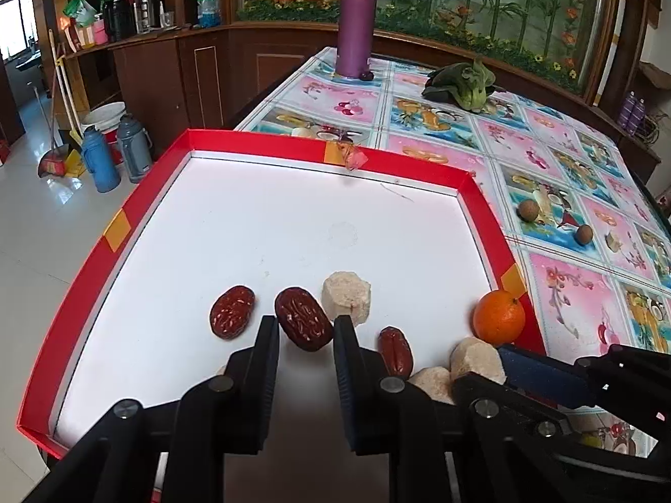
Is the date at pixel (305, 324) skinnier than 1.5 inches?
A: Yes
B: No
A
Compared with the date, is the orange at pixel (497, 319) further right or left in the photo?
A: left
B: right
B
quick one: does the brown round fruit at pixel (528, 209) move right or left to get to the date?
A: right
B: left
B
Which direction on screen, down or up, brings the brown round fruit at pixel (528, 209) to the date?
A: up
B: down
B
In screen terms, is the brown round fruit at pixel (528, 209) up or down from the orange at pixel (497, 319)?
A: up
B: down
A
Does sliding the brown round fruit at pixel (528, 209) across to the orange at pixel (497, 319) bring it closer to the camera or take it farther from the camera?
A: farther
B: closer
B
i need to know: does the brown round fruit at pixel (528, 209) go farther from the camera or closer to the camera when it's moved to the date?
A: closer
B: farther
A
